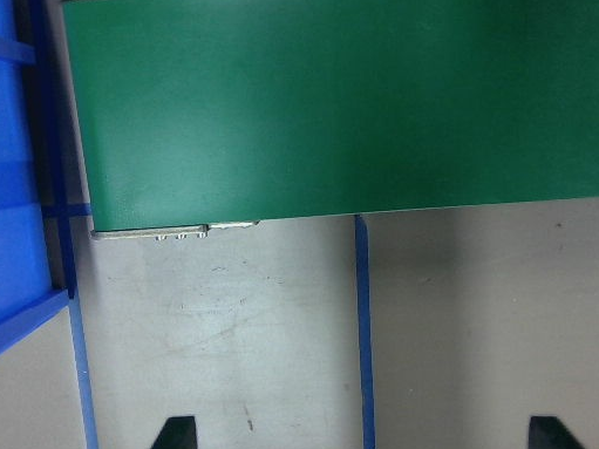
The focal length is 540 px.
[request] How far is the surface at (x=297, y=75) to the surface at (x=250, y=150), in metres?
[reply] Around 0.057m, point to point.
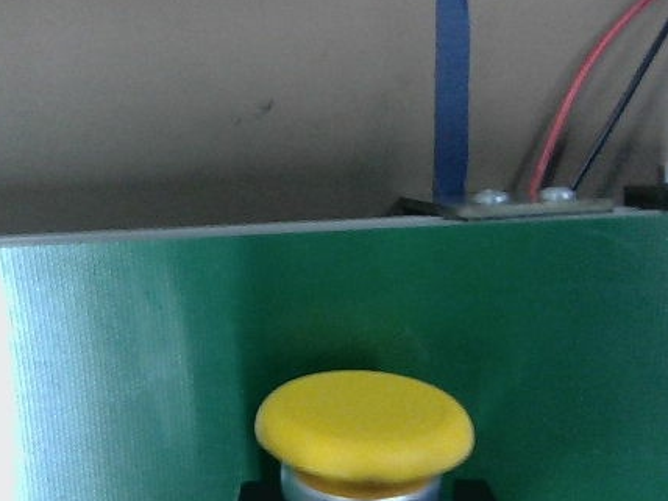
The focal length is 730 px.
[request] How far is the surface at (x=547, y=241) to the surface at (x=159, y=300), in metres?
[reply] Around 0.083m, point to point.
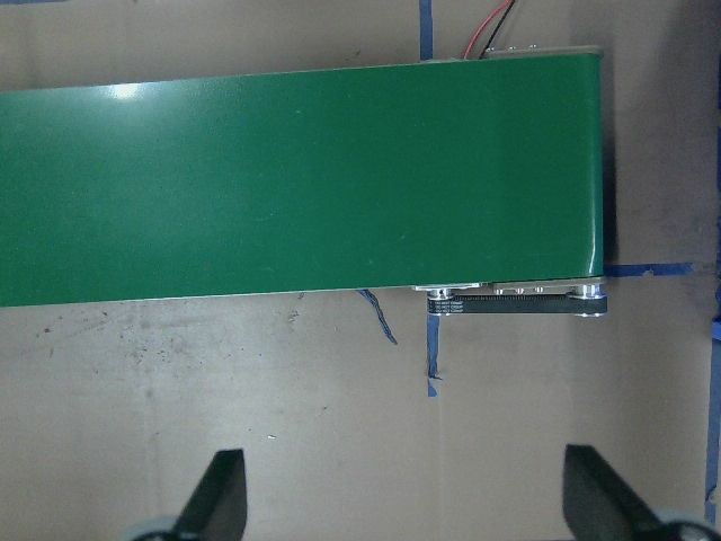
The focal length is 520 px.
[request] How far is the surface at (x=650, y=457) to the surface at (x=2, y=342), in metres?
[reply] Around 0.568m, point to point.
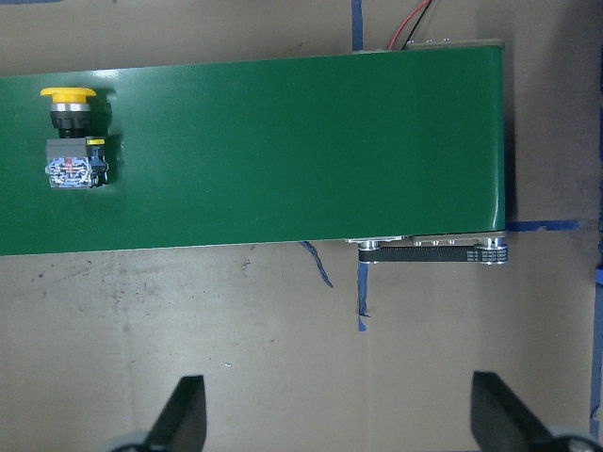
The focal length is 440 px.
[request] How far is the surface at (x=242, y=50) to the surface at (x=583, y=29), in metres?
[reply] Around 0.327m, point to point.
